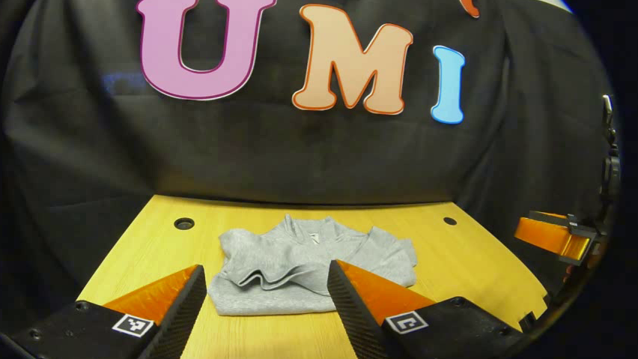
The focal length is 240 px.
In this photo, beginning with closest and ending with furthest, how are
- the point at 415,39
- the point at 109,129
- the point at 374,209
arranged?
the point at 109,129, the point at 415,39, the point at 374,209

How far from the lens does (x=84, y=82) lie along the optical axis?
31.3 centimetres

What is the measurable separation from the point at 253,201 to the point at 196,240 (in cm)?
21.9

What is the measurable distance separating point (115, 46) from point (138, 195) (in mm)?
460

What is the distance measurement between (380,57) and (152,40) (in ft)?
1.785

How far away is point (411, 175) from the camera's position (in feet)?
2.345

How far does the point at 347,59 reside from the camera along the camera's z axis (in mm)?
498

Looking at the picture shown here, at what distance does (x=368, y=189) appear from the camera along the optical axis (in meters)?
0.691

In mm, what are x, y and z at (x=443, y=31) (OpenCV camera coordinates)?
(437, -504, 546)

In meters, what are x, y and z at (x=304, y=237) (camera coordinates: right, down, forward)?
(-0.029, 0.153, 0.538)

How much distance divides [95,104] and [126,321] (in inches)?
23.95

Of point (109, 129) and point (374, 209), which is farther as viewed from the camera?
point (374, 209)

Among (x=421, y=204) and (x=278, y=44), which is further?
(x=421, y=204)

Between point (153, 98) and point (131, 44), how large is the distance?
168 millimetres

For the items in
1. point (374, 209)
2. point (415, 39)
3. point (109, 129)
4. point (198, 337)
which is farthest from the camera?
point (374, 209)

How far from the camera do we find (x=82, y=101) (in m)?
0.332

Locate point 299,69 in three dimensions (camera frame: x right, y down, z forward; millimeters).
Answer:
(-32, -276, 479)

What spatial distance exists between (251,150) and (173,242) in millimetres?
305

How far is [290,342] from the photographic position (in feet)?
0.948

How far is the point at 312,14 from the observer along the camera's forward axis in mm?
422

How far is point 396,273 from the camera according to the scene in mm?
445

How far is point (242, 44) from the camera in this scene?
0.412m
